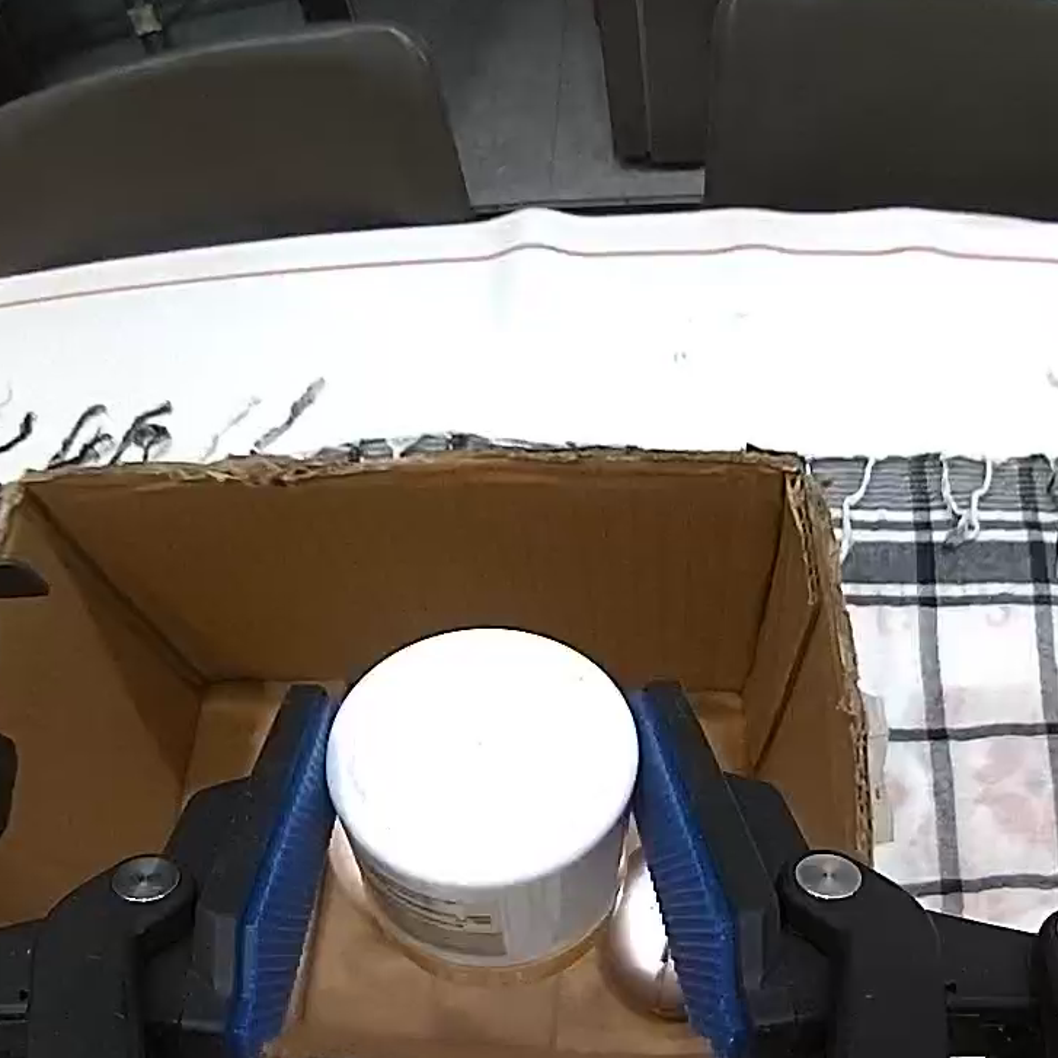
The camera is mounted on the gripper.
- I'm about to grab the white-lidded jar near column 483, row 773. How wide is it? In centimetres, please. Round it.
- I'd estimate 4cm.
- Find which of the open cardboard box near column 411, row 495 and the white-lidded jar near column 483, row 773 lies farther from the camera.
- The open cardboard box is farther.
